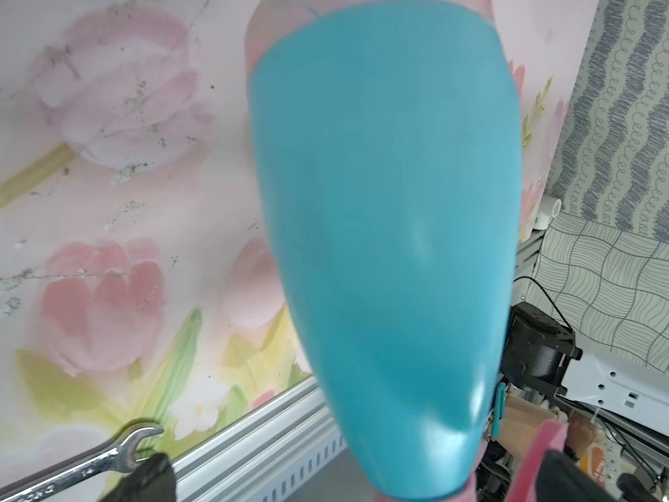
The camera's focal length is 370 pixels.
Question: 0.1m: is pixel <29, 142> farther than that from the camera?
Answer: yep

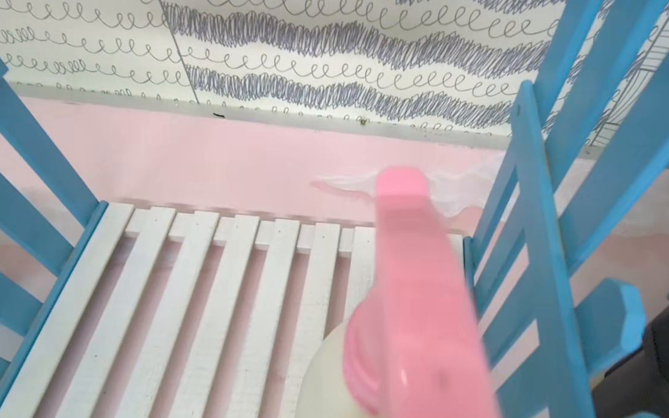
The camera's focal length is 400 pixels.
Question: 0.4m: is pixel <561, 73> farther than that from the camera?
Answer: nope

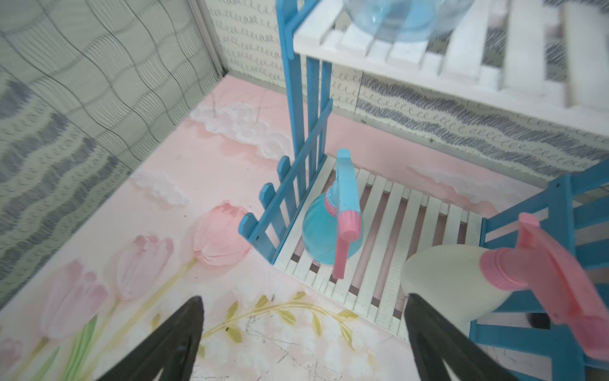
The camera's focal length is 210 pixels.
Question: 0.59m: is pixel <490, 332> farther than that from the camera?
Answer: nope

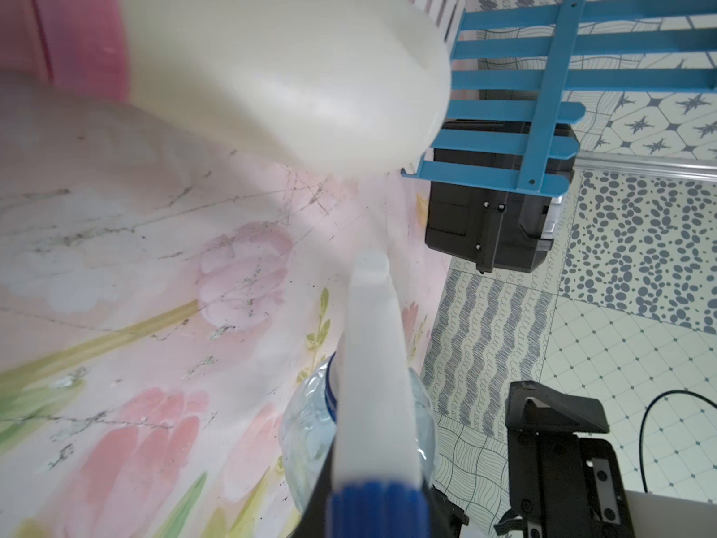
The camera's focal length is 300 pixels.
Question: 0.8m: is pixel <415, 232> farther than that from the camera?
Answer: nope

